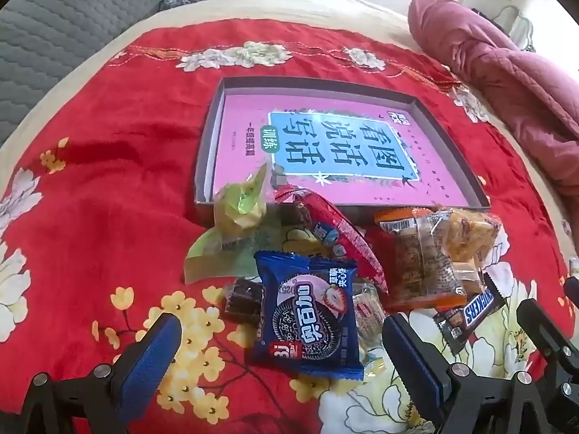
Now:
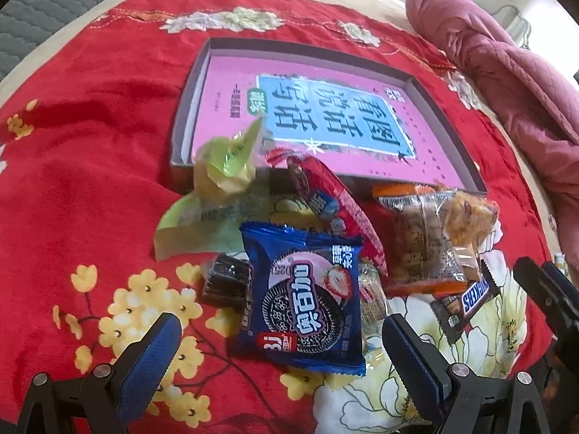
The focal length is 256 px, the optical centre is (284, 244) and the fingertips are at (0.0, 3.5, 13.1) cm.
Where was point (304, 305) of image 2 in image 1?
[307, 318]
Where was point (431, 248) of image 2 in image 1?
[427, 266]
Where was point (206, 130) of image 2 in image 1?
[225, 169]
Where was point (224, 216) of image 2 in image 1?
[242, 246]
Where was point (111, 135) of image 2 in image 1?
[139, 174]
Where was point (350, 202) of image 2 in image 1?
[349, 230]
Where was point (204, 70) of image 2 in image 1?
[220, 110]
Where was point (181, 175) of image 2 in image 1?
[205, 211]
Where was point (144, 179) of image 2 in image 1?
[173, 215]
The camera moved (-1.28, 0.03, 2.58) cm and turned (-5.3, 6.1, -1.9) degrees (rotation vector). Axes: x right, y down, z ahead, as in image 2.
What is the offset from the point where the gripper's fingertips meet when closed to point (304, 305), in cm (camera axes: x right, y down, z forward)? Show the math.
Match in image 1: (307, 318)
Lens distortion: small
Without the rotation = (307, 318) rotated by (5.3, -6.1, 1.9) degrees = (277, 293)
Disparity in x = 277 - 304 = -27 px
Pixels from centre = 277 - 284 = -7 px
Depth = (focal length × move right - pixels from centre × move ahead) / disparity = (256 × (-1.28) - (-7) × 2.58) / (-27) = (-327.68 - (-18.06)) / (-27) = -309.62 / (-27) = 11.5 cm
Right of the camera = (x - centre x) × depth / focal length = (304 - 284) × 11.5 / 256 = 0.9 cm
Down from the camera = (y - centre y) × depth / focal length = (305 - 244) × 11.5 / 256 = 2.7 cm
From the fingertips = (right, down, depth) - fingertips = (0.9, 2.7, 11.5) - (0.0, 3.5, 13.1) = (0.9, -0.8, -1.6) cm
Is that point where the fingertips would close? maybe
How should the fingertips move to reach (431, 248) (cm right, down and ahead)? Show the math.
Match in image 1: (427, 266)
Lens distortion: significant, but it mostly cancels in the depth
Without the rotation = (427, 266) rotated by (5.3, -6.1, 1.9) degrees = (392, 246)
Disparity in x = 392 - 431 = -39 px
Pixels from centre = 392 - 284 = 108 px
Depth = (focal length × move right - pixels from centre × move ahead) / disparity = (256 × (-1.28) - 108 × 2.58) / (-39) = (-327.68 - 278.64) / (-39) = -606.32 / (-39) = 15.5 cm
Right of the camera ≈ 10.0 cm
Down from the camera ≈ 0.3 cm
From the fingertips = (right, down, depth) - fingertips = (10.0, 0.3, 15.5) - (0.0, 3.5, 13.1) = (10.0, -3.2, 2.4) cm
Is that point where the fingertips would close? no
